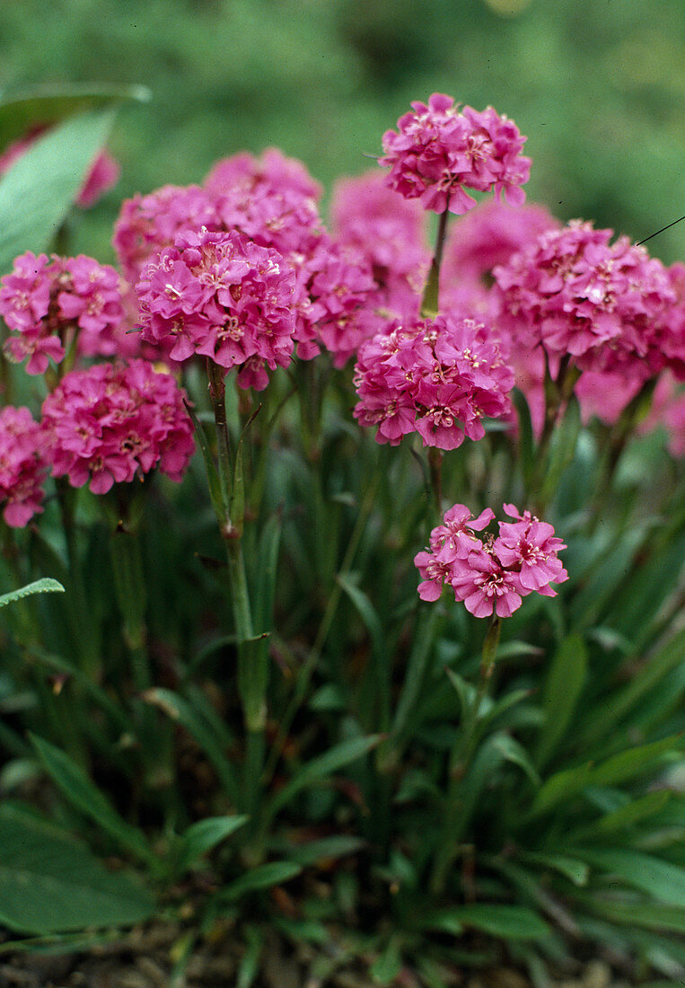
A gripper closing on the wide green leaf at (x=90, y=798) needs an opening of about 0.7 centimetres.
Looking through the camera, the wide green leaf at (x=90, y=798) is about 27.2 centimetres away.
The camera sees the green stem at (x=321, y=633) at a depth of 29.0 centimetres.
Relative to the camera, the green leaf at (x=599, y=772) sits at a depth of 27.2 centimetres.
